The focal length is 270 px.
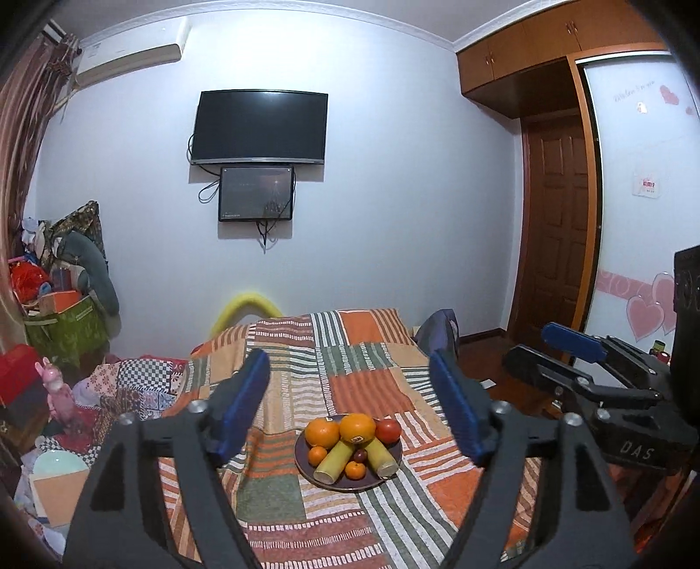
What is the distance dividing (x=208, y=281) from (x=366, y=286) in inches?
37.05

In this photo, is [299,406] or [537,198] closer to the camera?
[299,406]

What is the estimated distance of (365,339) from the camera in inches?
32.40

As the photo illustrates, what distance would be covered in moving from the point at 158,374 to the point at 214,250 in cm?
78.1

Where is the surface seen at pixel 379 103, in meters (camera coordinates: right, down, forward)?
(0.177, -1.130, 1.416)

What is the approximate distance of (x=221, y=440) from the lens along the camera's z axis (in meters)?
0.06

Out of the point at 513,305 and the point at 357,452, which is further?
the point at 513,305

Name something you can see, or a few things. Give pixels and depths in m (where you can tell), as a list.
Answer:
- wooden door [556, 228]: 1.600 m
- TV [260, 127]: 1.188 m
- striped bedspread [362, 376]: 0.669 m
- dark grape [360, 455]: 0.380 m
- red tomato [389, 430]: 0.424 m
- green box [65, 328]

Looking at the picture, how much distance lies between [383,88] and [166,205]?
4.876 ft

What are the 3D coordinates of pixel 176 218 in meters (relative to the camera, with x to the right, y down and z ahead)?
(-0.943, -0.349, 1.208)

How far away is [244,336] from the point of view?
0.70 metres

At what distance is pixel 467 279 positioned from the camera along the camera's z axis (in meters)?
1.95

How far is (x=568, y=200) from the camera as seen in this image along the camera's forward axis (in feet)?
4.74

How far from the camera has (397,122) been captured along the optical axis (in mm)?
1485

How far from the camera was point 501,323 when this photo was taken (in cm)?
221.7

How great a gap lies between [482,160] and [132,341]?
109.30 inches

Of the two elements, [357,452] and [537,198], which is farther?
[537,198]

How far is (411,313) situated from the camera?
1835 millimetres
